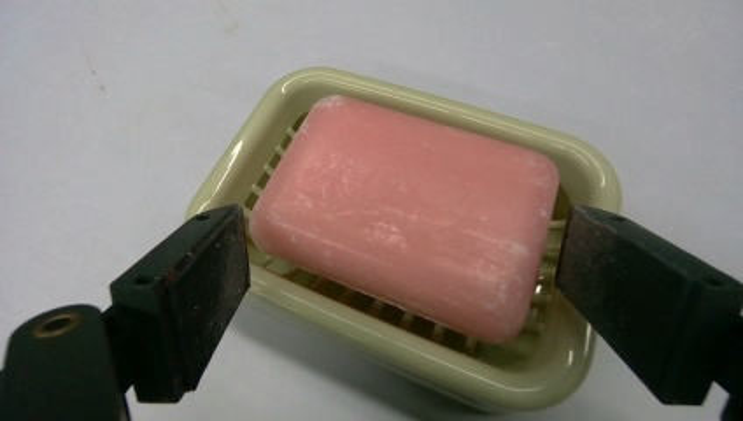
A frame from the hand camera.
Input: Suppose a camera move to centre the pale green soap dish near x=579, y=162 is too small. Which side of centre will the pale green soap dish near x=579, y=162 still be on, left or right?
Output: Right
Input: Suppose the picture is shown in a mirror. Does the pale green soap dish near x=579, y=162 then appear on the right?
Output: No
